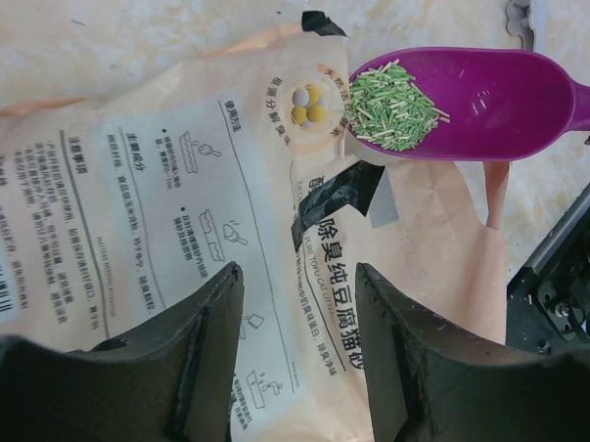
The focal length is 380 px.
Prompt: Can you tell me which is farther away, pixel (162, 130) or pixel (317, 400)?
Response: pixel (317, 400)

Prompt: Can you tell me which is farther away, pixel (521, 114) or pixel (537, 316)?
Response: pixel (537, 316)

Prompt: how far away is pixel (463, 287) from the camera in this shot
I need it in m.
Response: approx. 0.200 metres

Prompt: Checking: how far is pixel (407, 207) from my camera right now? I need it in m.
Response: approx. 0.228 metres

